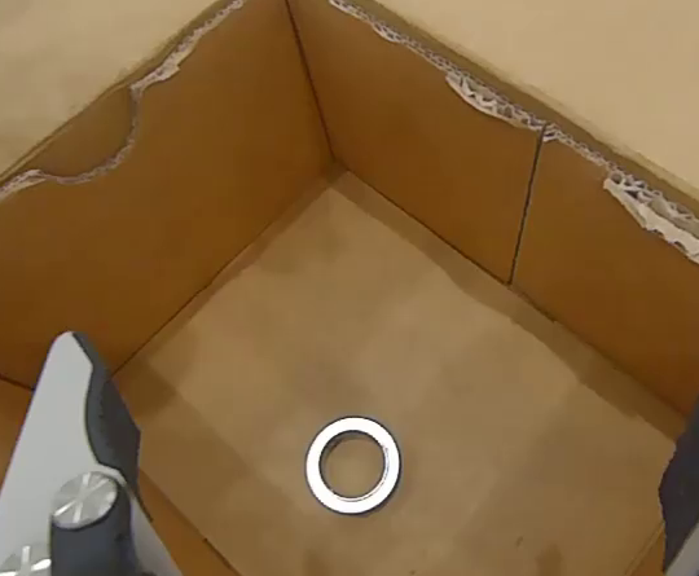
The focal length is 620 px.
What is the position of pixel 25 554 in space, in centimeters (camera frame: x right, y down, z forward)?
(-4.3, 3.5, 8.5)

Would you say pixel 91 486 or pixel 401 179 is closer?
pixel 91 486

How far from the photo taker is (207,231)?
14.17 inches

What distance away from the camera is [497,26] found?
237 millimetres

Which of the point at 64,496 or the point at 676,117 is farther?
the point at 676,117

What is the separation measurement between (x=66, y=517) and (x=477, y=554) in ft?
0.87

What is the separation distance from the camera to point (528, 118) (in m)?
0.23

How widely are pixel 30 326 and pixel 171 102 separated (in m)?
0.12

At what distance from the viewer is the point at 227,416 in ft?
1.18

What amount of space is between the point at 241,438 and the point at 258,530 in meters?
0.05

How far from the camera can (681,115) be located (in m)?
0.20

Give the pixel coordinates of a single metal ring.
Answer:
(351, 465)

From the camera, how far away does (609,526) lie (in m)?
0.30

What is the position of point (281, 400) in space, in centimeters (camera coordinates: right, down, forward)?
(-4.1, 6.5, 35.8)

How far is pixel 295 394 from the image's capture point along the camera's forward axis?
35.8cm

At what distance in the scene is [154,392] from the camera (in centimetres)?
37.3

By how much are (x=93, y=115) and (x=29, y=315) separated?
3.93 inches

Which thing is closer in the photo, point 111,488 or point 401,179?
point 111,488
